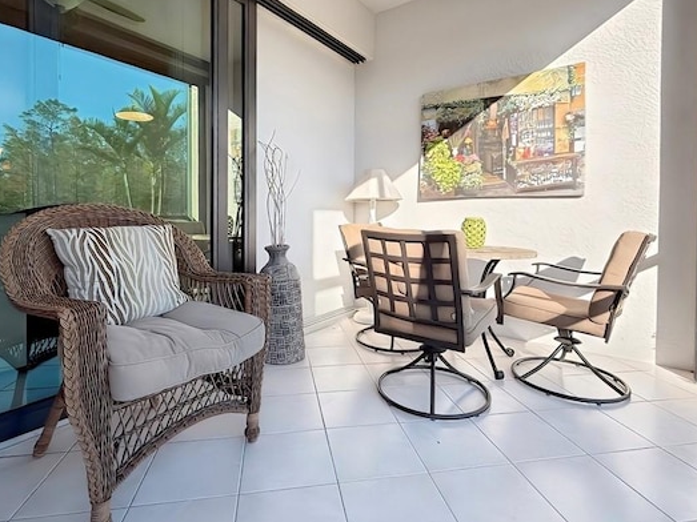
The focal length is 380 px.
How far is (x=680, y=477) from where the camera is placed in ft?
4.89

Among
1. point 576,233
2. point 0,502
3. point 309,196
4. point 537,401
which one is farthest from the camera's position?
point 309,196

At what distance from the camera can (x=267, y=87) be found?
111 inches

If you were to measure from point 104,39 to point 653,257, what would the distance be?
11.4ft

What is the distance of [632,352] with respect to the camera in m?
2.66

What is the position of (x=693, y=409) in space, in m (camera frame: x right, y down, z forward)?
(1.78, 0.76, 2.01)

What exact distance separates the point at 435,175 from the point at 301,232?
130cm

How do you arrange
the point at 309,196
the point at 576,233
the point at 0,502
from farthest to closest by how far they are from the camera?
the point at 309,196, the point at 576,233, the point at 0,502

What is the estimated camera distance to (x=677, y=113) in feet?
7.84

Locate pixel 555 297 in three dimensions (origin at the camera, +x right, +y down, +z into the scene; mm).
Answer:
(1291, 224, 2393)

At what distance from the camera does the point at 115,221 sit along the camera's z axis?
1759 mm

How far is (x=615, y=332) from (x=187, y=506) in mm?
2814

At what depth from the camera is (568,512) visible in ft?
4.30

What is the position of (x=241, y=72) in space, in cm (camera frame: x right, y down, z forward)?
(-73, -130, 254)

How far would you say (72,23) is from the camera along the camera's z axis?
1726 millimetres

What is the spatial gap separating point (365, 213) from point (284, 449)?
263 centimetres

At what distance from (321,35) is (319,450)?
312 cm

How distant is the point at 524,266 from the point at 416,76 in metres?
1.97

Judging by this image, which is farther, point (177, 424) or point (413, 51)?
point (413, 51)

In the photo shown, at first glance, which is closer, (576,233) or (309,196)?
(576,233)

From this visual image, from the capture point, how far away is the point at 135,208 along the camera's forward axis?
199 cm

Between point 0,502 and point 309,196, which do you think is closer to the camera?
point 0,502

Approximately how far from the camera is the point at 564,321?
2152mm
